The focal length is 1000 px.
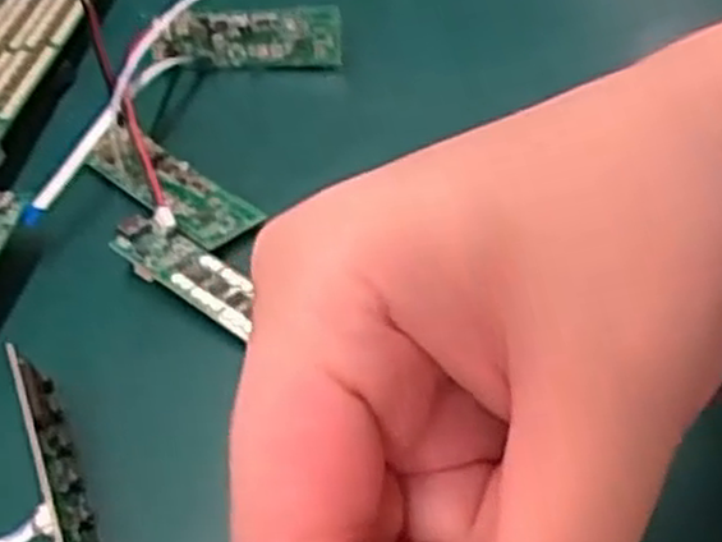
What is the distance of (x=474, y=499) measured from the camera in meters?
0.159

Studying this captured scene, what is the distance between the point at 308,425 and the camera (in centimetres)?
13.3

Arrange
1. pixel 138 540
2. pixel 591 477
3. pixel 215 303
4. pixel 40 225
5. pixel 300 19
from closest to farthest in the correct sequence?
pixel 591 477 < pixel 138 540 < pixel 215 303 < pixel 40 225 < pixel 300 19

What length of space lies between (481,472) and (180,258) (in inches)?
6.70

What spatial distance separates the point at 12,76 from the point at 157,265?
13.7 cm

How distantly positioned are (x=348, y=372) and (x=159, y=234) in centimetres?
19.5

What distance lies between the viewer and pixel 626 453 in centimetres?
12.8

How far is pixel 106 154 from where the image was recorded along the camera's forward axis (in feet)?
1.182

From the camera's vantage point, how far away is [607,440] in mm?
128

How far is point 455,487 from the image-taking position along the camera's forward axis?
0.522 feet

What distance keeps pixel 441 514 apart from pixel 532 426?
0.035 metres

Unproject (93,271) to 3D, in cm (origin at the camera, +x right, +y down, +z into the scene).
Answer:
(-8.2, 0.0, 32.1)

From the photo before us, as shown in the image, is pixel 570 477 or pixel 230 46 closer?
pixel 570 477

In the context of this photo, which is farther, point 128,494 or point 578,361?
point 128,494

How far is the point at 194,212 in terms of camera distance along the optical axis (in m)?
0.331

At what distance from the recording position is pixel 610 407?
0.129 metres

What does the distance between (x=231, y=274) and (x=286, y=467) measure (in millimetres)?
170

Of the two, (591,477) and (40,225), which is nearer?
(591,477)

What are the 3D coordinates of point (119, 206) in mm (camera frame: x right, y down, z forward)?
(-80, -22, 348)

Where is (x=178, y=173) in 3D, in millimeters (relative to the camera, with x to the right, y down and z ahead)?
(-61, -33, 345)

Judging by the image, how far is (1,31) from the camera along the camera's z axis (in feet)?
1.426

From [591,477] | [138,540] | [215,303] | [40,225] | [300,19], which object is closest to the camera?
[591,477]

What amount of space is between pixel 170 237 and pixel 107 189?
0.051 meters
